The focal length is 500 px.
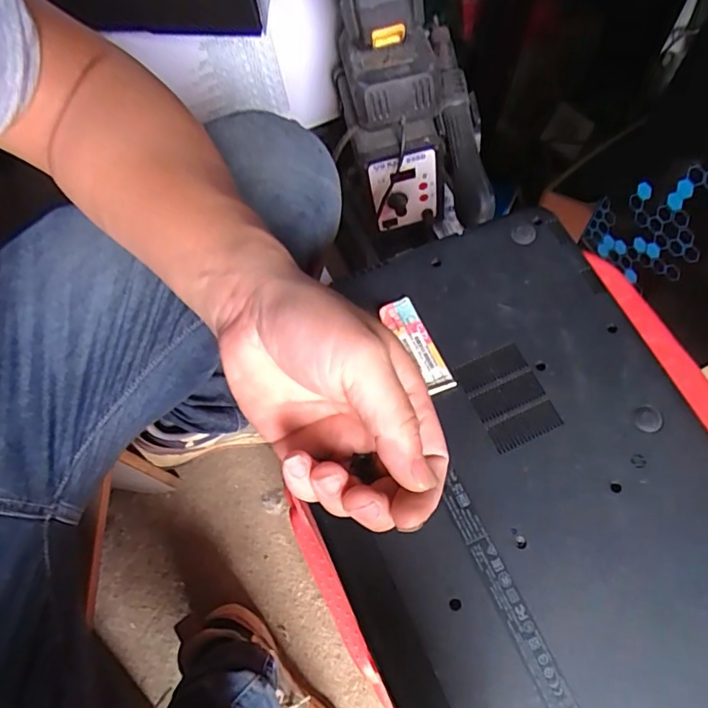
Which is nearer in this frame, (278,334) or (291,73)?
(278,334)

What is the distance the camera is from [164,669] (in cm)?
66.0

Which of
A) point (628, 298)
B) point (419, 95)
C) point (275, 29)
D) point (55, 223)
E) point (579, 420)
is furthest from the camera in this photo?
point (275, 29)

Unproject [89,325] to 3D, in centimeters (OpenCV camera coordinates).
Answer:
(-18.7, -1.7, 38.0)

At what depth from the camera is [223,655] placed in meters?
0.525

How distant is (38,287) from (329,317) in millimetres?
281

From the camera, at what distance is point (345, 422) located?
0.239 m

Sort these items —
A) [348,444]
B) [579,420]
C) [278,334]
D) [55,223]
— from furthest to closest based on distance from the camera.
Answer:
1. [55,223]
2. [579,420]
3. [348,444]
4. [278,334]

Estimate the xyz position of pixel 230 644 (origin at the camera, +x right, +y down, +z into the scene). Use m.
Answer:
(-0.138, 0.331, 0.545)

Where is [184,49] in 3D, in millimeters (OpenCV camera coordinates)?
(-170, -306, 569)

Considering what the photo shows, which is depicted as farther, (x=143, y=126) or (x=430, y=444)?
(x=143, y=126)

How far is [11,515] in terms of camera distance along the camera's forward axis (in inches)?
14.01

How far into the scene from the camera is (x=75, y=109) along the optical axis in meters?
0.298

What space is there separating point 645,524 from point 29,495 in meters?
0.410

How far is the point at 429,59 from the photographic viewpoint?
534 millimetres

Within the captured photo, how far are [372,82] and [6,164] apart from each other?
0.561 m

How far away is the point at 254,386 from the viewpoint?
0.771 feet

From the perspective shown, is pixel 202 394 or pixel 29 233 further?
pixel 202 394

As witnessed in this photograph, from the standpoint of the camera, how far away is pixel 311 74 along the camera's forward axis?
2.275ft

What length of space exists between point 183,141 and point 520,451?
250mm

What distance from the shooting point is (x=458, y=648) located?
0.237 m

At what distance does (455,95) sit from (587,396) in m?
0.447

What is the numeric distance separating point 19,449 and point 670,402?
1.419ft
